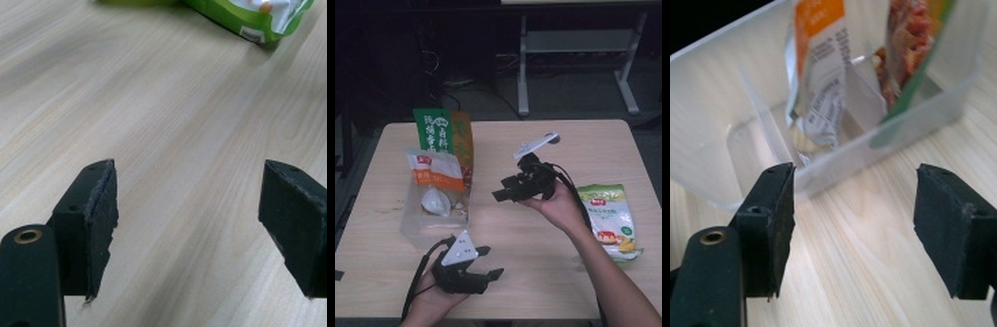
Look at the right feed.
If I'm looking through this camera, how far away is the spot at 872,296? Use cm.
20.0 cm
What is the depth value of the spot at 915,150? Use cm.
25.2 cm
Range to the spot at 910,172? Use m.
0.242 m
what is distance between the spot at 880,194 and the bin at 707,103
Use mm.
188 mm
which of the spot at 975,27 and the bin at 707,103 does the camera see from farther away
the bin at 707,103
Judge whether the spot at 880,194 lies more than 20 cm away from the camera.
yes
